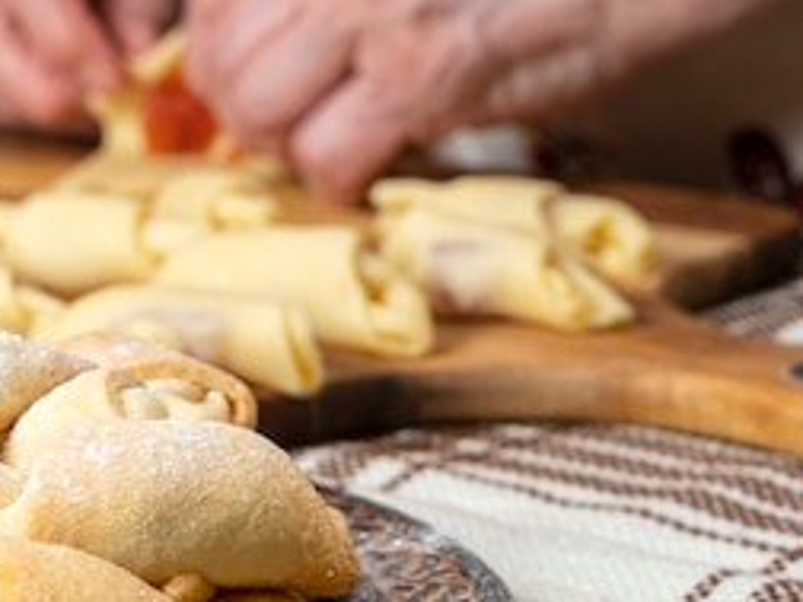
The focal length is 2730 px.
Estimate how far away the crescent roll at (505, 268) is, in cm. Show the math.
Edge pixels: (380, 248), (633, 311)
True size ~ 10.1 cm
Size in the image = sqrt((633 - 380)**2 + (311 - 248)**2) = 261 px
Depth = focal length * true size / size in the image = 2730 * 10.1 / 261 = 105.6 cm
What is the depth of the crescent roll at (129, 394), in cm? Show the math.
Edge pixels: (4, 441), (256, 401)
True size ~ 6.4 cm
Size in the image = sqrt((256 - 4)**2 + (441 - 401)**2) = 255 px
Depth = focal length * true size / size in the image = 2730 * 6.4 / 255 = 68.5 cm
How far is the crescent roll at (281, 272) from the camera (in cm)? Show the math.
Edge pixels: (172, 252), (433, 348)
True size ~ 10.5 cm
Size in the image = sqrt((433 - 172)**2 + (348 - 252)**2) = 278 px
Depth = focal length * true size / size in the image = 2730 * 10.5 / 278 = 103.1 cm
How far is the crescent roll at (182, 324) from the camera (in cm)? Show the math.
Edge pixels: (38, 324), (320, 388)
True size ~ 10.2 cm
Size in the image = sqrt((320 - 38)**2 + (388 - 324)**2) = 289 px
Depth = focal length * true size / size in the image = 2730 * 10.2 / 289 = 96.4 cm
